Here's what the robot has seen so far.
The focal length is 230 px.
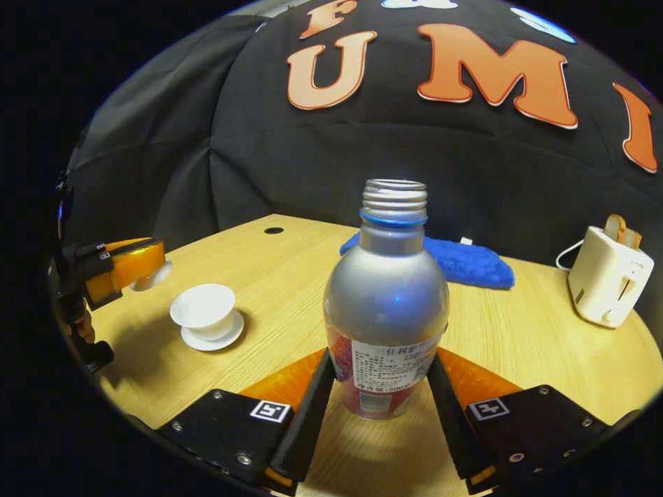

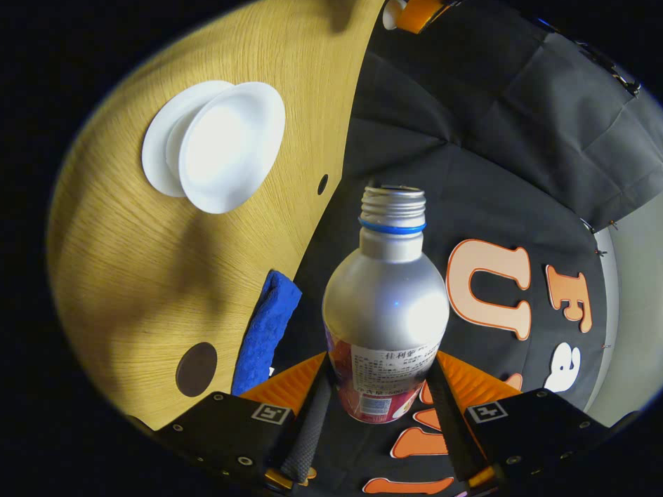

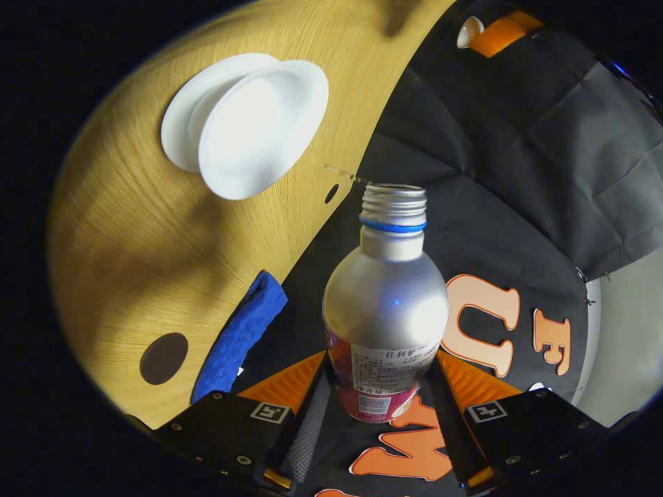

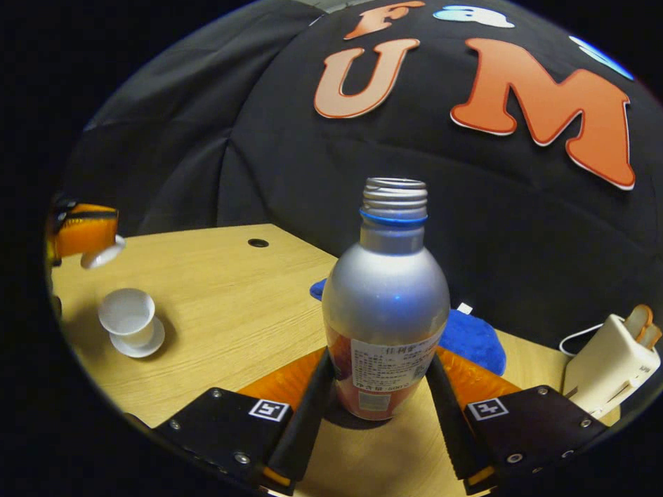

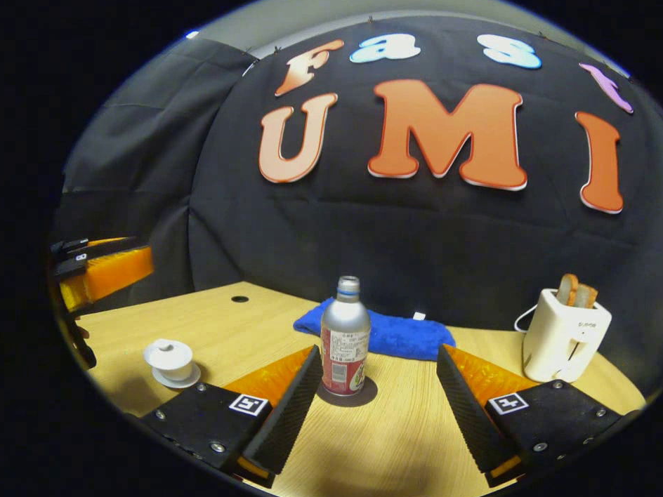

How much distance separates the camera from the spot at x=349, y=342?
254 mm
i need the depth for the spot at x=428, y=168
417 mm
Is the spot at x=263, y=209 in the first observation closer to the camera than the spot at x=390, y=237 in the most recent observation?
No
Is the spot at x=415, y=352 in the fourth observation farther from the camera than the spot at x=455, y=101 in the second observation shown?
No
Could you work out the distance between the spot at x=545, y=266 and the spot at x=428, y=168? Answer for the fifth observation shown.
374 mm
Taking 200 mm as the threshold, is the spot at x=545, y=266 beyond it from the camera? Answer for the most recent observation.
Yes
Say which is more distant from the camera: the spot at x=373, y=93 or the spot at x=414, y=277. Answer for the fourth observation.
The spot at x=373, y=93
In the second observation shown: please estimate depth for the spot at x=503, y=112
432 mm
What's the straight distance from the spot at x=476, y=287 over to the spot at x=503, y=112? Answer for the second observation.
651 mm
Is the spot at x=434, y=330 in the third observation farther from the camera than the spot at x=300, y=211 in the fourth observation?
No
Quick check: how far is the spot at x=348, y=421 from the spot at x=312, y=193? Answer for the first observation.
586 mm
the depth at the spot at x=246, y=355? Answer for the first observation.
217 mm
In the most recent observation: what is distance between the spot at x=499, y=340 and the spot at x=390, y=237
401 mm
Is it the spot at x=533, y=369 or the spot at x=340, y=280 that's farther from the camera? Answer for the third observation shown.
The spot at x=533, y=369
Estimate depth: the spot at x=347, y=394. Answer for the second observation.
111 mm
